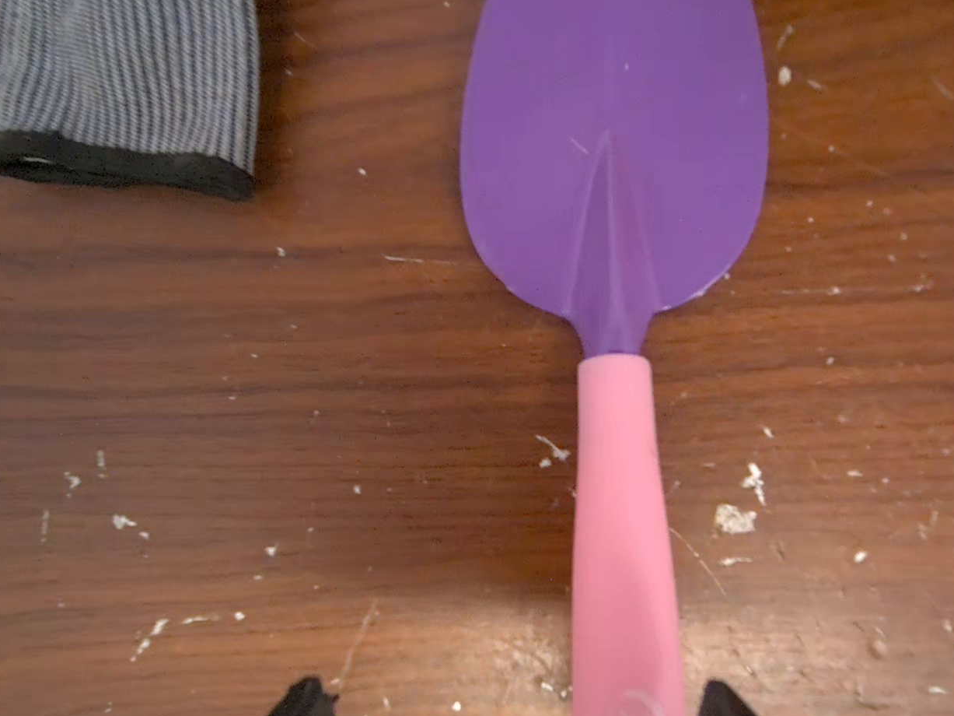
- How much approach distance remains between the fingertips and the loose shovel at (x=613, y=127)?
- Approximately 7.5 centimeters
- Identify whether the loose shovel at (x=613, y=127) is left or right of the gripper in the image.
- Right
